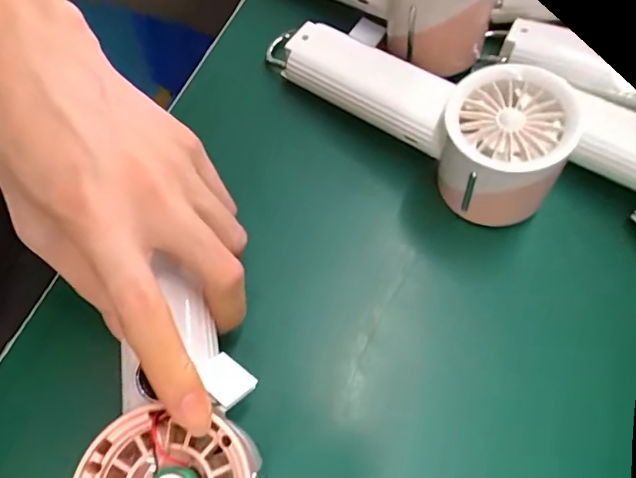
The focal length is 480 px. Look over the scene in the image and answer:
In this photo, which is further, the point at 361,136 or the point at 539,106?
the point at 361,136

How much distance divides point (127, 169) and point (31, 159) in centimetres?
3.5

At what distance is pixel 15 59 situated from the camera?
19.1 cm

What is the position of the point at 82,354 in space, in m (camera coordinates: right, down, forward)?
(-0.124, 0.061, 0.252)

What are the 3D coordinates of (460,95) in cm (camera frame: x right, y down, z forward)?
(7.3, -7.4, 24.7)

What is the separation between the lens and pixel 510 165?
22.4 cm

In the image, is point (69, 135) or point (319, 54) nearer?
point (69, 135)

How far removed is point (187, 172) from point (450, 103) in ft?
0.451

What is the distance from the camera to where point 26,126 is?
185mm

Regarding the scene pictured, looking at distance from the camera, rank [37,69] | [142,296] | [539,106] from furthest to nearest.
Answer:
1. [539,106]
2. [37,69]
3. [142,296]

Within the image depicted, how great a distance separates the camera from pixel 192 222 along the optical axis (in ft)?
0.649

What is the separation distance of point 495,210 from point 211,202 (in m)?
0.148

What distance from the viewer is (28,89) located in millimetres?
189

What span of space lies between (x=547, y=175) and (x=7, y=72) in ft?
0.781

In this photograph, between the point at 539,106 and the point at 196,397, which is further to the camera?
the point at 539,106

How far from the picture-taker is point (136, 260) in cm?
17.5

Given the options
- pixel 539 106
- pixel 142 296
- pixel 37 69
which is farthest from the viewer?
pixel 539 106

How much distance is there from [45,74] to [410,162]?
0.637 ft

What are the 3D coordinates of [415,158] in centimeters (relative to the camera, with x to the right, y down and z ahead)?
(5.8, -4.8, 28.7)

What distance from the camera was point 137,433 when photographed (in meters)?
0.181

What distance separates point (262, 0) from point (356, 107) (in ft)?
0.532

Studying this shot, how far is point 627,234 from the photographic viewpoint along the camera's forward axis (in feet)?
0.914

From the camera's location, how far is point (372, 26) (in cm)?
33.0
